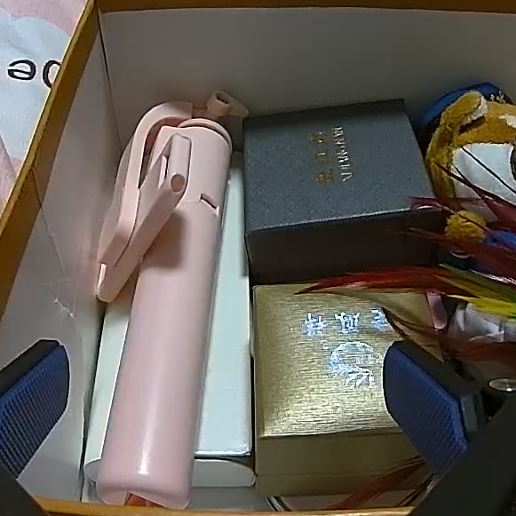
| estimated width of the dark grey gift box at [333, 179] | 7 cm |
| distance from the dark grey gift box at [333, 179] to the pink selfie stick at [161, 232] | 7 cm |
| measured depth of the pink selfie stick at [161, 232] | 25 cm |
